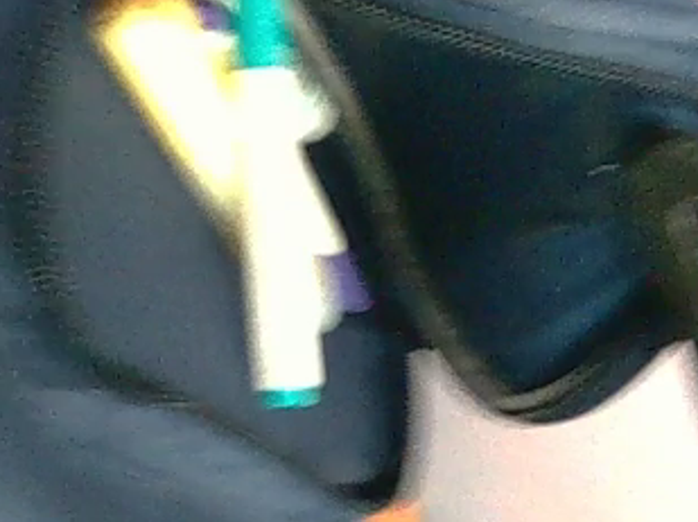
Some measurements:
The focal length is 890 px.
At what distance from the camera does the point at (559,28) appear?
0.133 metres

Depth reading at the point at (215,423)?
0.204 metres

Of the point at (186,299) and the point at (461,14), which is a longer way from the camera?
the point at (186,299)

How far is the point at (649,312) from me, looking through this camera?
0.226 metres

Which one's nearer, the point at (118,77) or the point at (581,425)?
the point at (118,77)

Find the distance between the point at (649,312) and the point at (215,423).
0.110 metres

